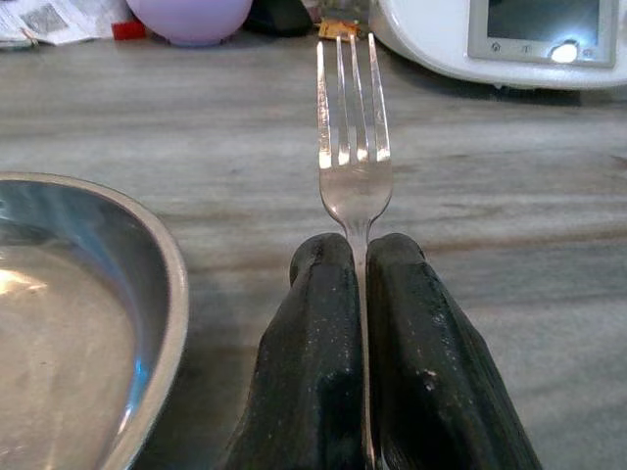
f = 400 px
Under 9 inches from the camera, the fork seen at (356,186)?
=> yes
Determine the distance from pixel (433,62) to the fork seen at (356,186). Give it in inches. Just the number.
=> 9.7
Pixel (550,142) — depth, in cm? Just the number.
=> 27.6
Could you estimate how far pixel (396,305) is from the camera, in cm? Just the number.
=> 6.8
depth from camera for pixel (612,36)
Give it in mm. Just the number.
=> 318
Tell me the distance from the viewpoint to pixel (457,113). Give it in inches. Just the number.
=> 12.3
